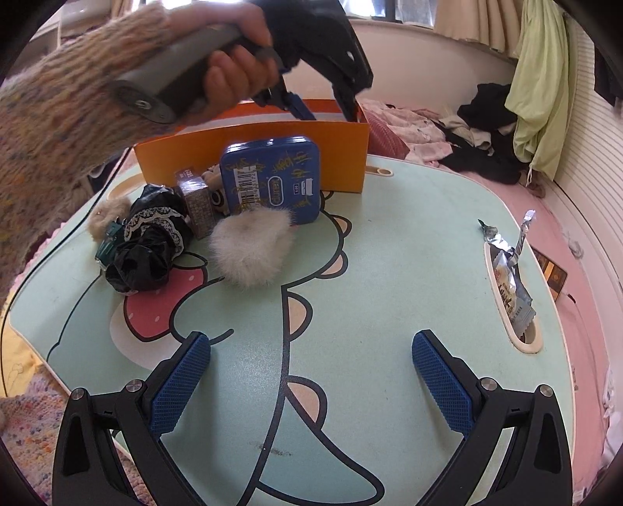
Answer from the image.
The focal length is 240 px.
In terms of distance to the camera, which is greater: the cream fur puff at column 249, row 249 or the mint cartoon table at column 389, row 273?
the mint cartoon table
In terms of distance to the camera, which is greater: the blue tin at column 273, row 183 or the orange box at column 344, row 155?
the orange box
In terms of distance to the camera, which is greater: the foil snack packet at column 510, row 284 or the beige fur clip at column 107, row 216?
the beige fur clip
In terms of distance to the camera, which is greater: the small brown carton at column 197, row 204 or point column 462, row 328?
the small brown carton at column 197, row 204
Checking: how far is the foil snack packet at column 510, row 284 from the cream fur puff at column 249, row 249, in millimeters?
roughly 176 mm
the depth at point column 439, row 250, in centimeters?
roughly 16.5 cm
